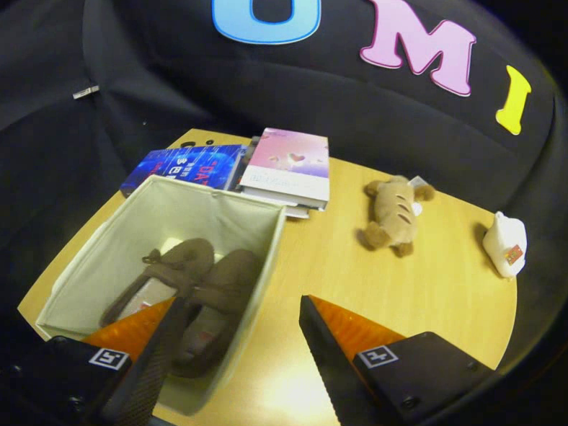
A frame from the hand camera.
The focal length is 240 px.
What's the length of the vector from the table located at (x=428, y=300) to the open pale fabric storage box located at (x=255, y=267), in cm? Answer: Approximately 34.8 centimeters.
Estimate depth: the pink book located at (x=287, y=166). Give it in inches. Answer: About 17.7 inches from the camera.
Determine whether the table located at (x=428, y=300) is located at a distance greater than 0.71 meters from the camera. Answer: no
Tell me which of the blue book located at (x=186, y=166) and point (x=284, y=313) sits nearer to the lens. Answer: I'd say point (x=284, y=313).
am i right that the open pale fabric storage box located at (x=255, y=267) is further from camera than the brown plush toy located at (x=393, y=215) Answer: no
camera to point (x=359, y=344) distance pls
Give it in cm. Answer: 8.6 centimeters from the camera.
